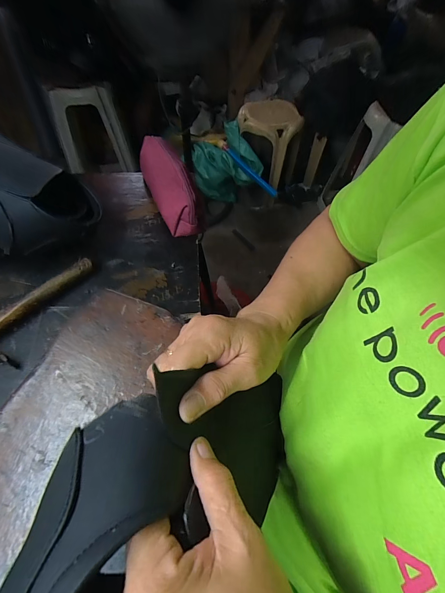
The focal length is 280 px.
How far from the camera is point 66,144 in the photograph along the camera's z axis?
1.53 meters

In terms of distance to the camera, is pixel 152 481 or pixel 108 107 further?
pixel 108 107

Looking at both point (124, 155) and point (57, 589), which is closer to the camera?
point (57, 589)

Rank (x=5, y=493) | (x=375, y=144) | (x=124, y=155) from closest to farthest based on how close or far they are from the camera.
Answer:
(x=5, y=493), (x=375, y=144), (x=124, y=155)

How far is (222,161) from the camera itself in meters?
1.43

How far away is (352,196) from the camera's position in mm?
277

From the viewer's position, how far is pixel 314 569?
0.847ft

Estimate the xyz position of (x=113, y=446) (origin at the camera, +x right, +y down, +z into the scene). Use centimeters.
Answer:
(-6.4, 8.8, 16.2)

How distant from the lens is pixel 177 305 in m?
0.38

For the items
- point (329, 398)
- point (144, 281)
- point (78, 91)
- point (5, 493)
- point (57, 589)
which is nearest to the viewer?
point (57, 589)

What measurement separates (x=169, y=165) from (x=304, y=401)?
15.95 inches

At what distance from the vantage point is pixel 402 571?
0.15m

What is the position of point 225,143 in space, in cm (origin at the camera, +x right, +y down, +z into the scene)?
(1.7, -81.1, 146.5)

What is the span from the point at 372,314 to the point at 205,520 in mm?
163

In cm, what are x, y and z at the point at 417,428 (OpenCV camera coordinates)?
(11.8, 8.0, 16.8)

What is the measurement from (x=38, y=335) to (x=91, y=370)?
0.10m

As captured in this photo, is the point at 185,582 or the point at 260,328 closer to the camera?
the point at 185,582

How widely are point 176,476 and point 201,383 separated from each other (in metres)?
0.05

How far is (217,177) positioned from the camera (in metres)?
1.47

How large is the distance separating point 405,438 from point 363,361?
0.05m

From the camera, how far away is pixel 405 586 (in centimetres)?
15.3

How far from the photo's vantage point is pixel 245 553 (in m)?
0.13

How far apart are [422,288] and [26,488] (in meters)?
0.35
